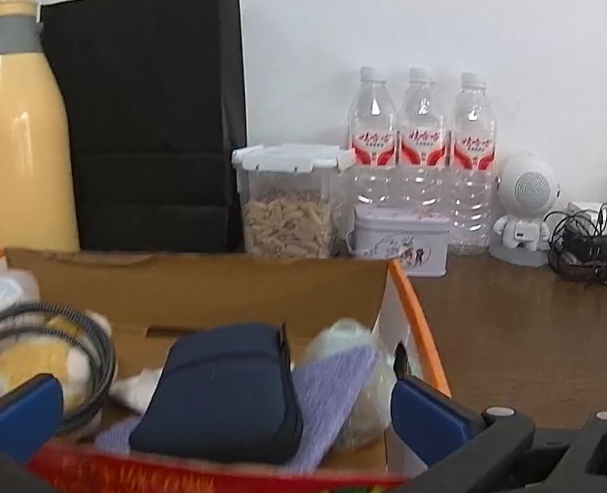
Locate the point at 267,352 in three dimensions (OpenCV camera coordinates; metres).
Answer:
(-0.018, 0.054, 0.253)

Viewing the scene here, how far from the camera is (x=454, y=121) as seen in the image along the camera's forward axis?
0.60m

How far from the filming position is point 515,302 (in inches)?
19.14

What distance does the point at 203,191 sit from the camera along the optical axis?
568 millimetres

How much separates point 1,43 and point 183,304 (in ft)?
1.11

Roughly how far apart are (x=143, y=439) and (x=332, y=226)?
1.285 ft

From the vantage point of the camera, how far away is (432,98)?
1.987 feet

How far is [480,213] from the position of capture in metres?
0.61

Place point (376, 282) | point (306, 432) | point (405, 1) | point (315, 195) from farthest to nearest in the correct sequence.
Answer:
point (405, 1), point (315, 195), point (376, 282), point (306, 432)

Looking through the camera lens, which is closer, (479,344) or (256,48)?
(479,344)

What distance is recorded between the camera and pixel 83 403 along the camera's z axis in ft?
0.79

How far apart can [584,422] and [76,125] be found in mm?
614

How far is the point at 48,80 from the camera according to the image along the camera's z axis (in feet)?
1.55

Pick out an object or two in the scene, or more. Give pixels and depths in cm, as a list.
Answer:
- open cardboard box (201, 276): 38.3 cm
- lilac cloth (337, 381): 22.9 cm
- navy pouch (222, 391): 21.6 cm

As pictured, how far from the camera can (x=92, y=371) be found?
25.2cm

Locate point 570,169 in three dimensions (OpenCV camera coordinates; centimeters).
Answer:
(37.5, -10.6, 62.8)

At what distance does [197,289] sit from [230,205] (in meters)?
0.21

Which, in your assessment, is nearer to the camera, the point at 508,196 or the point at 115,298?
the point at 115,298
